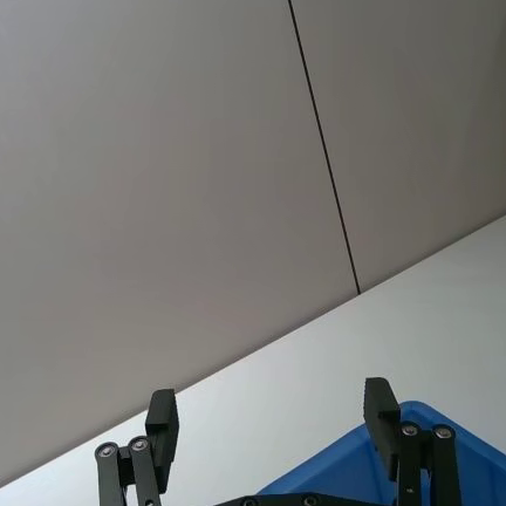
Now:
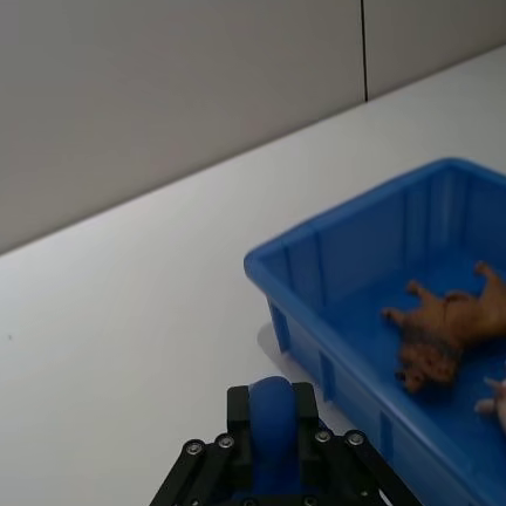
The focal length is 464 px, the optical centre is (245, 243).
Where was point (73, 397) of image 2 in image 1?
out of view
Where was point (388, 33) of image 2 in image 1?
[370, 232]
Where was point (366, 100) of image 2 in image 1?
[357, 292]
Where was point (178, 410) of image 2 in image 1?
out of view
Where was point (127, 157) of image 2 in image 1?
[126, 378]
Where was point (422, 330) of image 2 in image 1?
out of view
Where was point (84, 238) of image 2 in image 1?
[81, 469]
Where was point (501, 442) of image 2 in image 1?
out of view
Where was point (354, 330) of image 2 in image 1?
out of view
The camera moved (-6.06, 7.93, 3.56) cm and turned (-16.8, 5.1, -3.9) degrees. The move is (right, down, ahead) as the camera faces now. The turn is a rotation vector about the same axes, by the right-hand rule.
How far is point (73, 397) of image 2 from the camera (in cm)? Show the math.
In image 1: out of view, so can't triangulate
Depth by eye ≈ 29.8 cm
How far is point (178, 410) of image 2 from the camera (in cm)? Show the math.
In image 1: out of view, so can't triangulate
Depth by eye ≈ 27.8 cm
